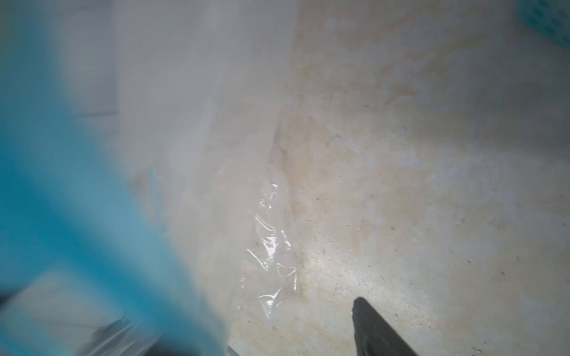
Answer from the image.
How much farther from the viewer is the point at 439,314 than the point at 506,30 in metres? Answer in JSON. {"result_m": 0.041}
In this picture, how far from the camera is the point at 273,272 in metres? Answer in JSON. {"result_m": 0.276}
How much distance separates the camera from the point at 494,169 in metres? Answer in JSON. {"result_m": 0.150}
Give me the depth of the point at 402,166. Use metres. Answer in JSON. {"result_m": 0.181}
Give the depth of the point at 379,130 relative to the camera. Use metres. Answer in JSON. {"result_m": 0.188}
Compute the depth of the point at 462,244 in camera coordinates. Use metres. Answer in JSON. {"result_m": 0.165}
How far does the point at 494,169 sit from the point at 506,30 in metres? Answer in JSON. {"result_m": 0.090}
